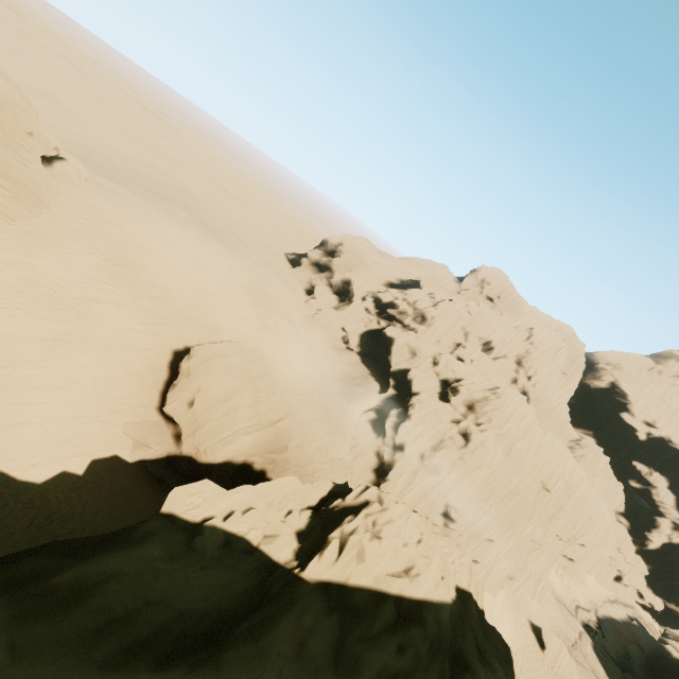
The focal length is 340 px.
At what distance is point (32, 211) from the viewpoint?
24531 mm

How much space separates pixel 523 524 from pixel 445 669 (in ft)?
85.1

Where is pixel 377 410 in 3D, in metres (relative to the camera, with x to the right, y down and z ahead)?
(4.59, 8.60, 41.38)

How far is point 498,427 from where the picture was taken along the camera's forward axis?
123 feet

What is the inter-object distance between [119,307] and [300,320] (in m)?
29.8

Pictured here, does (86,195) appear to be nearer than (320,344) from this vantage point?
Yes

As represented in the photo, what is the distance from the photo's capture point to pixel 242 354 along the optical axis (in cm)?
2586

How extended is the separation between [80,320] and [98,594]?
1868 centimetres

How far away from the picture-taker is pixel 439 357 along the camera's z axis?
4878 cm

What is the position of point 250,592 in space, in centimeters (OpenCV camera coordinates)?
(-272, 776, 1041)

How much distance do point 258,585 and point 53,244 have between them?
1042 inches

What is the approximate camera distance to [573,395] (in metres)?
68.9

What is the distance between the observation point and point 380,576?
1158 centimetres

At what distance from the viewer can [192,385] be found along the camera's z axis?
895 inches

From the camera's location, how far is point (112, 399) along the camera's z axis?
68.0ft

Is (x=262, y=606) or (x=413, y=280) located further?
(x=413, y=280)

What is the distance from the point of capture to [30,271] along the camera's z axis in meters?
21.5

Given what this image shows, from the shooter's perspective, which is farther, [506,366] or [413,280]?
[413,280]

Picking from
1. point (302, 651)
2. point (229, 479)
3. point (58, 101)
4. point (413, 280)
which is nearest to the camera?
point (302, 651)

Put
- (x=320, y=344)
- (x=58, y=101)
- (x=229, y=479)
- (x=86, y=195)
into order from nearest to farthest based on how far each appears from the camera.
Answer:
(x=229, y=479)
(x=86, y=195)
(x=320, y=344)
(x=58, y=101)

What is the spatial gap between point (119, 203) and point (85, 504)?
2964cm

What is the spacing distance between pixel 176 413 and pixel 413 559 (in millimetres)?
16345

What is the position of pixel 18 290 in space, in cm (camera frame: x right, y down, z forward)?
(-1917, -295, 2028)
